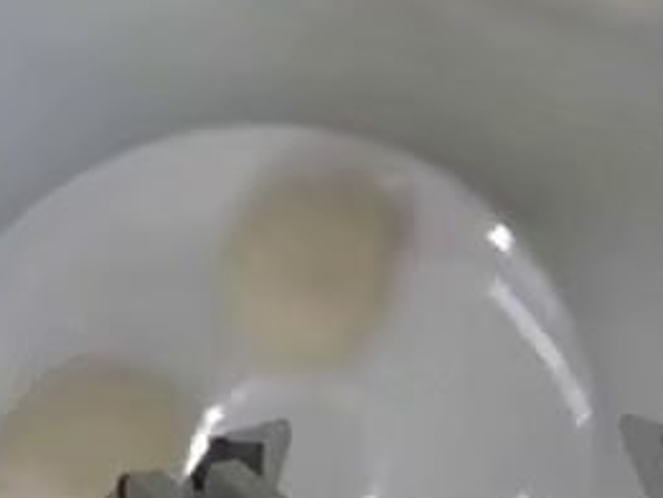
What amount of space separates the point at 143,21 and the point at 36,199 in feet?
0.289

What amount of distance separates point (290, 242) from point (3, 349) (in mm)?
127

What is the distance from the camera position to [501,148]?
0.399 metres

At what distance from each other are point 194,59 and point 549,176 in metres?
0.175

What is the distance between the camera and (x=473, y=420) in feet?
1.327

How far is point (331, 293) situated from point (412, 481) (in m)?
0.099

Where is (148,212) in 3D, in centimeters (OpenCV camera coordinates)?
(-7.7, -1.6, 37.3)

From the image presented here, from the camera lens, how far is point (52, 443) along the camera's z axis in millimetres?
374

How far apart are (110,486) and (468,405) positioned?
166 mm

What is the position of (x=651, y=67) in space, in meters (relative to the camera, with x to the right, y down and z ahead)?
(0.162, -0.092, 0.409)

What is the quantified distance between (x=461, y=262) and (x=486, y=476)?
106 mm

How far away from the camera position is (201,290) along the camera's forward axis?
0.381m

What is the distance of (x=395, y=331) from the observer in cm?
39.6

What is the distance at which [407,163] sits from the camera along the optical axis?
0.386 m

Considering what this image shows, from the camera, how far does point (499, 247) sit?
0.396 meters

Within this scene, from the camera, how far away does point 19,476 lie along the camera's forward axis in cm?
37.3

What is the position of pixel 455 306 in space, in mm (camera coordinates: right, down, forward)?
(60, 27, 399)

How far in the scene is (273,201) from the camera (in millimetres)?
381
